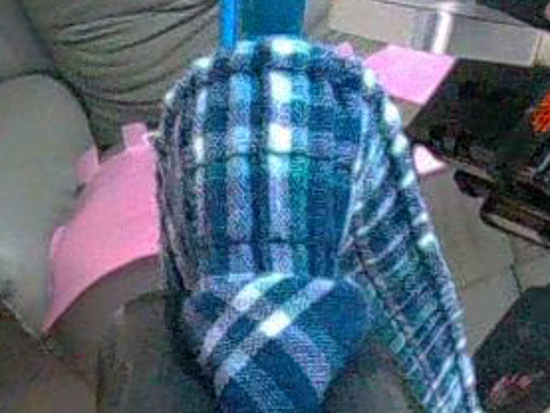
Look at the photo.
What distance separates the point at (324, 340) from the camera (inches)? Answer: The point at (324, 340) sits about 2.7 inches away.
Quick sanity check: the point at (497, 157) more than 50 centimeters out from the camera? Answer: no
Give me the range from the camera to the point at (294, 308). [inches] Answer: 2.7 inches from the camera.
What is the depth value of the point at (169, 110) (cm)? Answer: Close to 8.3 centimeters.
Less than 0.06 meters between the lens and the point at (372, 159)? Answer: no
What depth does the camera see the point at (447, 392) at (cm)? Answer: 11.8 centimeters from the camera.
